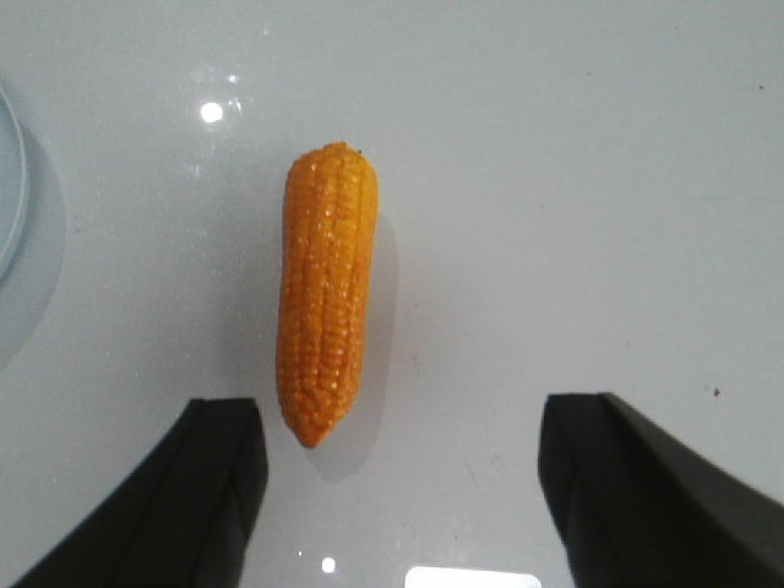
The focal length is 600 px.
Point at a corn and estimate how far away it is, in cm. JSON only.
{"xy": [331, 208], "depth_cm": 26.8}
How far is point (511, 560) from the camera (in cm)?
27.9
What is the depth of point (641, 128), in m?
0.334
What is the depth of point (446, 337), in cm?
30.2
